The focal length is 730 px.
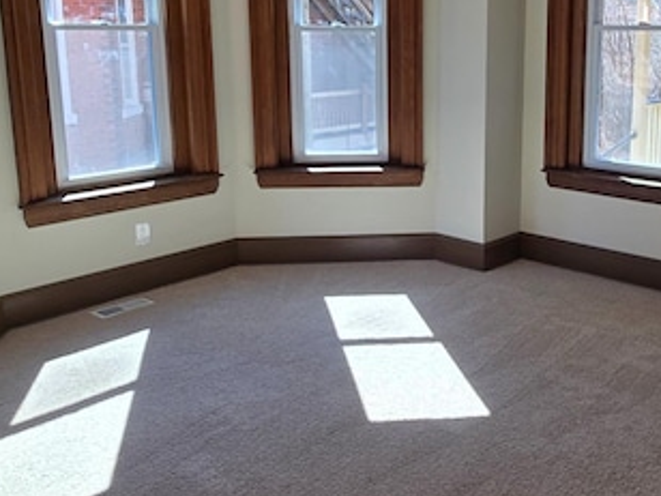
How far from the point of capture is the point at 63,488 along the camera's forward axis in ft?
8.35

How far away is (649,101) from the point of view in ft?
12.2

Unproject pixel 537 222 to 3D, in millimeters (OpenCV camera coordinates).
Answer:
(1281, -157, 4348)

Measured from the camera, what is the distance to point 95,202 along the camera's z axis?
3967 mm

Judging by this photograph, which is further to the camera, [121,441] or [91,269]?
[91,269]

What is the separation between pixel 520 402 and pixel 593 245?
163cm

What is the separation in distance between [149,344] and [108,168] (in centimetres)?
109

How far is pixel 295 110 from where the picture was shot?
442cm

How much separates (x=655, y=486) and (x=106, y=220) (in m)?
2.98

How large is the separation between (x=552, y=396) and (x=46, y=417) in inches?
74.4

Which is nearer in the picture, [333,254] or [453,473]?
[453,473]

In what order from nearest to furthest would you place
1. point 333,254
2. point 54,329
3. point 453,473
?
point 453,473 < point 54,329 < point 333,254

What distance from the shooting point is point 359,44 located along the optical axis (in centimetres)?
428

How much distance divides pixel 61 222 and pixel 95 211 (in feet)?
0.54

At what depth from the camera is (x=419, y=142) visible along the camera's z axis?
4.34 meters

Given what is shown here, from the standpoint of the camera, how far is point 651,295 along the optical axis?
3.76 meters

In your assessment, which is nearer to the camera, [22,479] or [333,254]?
[22,479]

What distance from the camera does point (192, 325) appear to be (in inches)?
148

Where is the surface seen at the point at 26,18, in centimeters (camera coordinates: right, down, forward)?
(-139, -109, 360)

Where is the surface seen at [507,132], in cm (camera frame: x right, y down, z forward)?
(106, -69, 419)

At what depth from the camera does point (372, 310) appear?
378 centimetres

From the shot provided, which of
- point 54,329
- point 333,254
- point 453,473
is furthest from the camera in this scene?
point 333,254

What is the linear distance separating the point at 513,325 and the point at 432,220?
1.16 meters
